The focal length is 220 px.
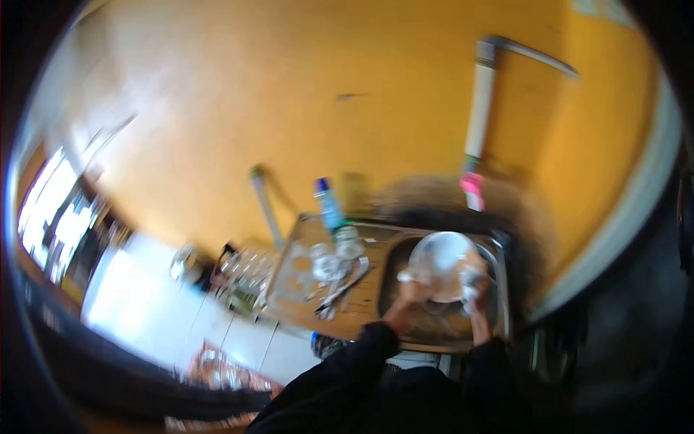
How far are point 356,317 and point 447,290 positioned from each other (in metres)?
0.238

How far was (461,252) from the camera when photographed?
0.450 m

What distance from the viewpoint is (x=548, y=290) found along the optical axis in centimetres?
35.5

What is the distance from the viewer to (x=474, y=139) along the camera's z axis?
431 mm

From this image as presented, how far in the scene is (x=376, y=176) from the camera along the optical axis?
598 millimetres

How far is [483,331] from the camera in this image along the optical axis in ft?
1.171

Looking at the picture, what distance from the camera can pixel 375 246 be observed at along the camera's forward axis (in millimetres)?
702

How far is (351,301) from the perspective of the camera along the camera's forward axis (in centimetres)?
57.5

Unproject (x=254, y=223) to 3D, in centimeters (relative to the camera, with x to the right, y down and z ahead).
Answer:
(-54.5, 2.4, 112.5)

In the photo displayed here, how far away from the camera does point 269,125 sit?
0.567 meters

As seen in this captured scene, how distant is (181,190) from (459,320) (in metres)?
1.505

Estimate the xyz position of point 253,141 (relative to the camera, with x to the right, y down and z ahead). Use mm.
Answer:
(-320, -245, 623)

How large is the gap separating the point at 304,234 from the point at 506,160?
66.5cm

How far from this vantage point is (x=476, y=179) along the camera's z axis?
0.423 meters

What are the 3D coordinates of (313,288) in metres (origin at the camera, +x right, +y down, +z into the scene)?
(-0.121, 0.201, 0.627)

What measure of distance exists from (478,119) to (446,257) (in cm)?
31.7

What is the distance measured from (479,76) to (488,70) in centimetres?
2.7
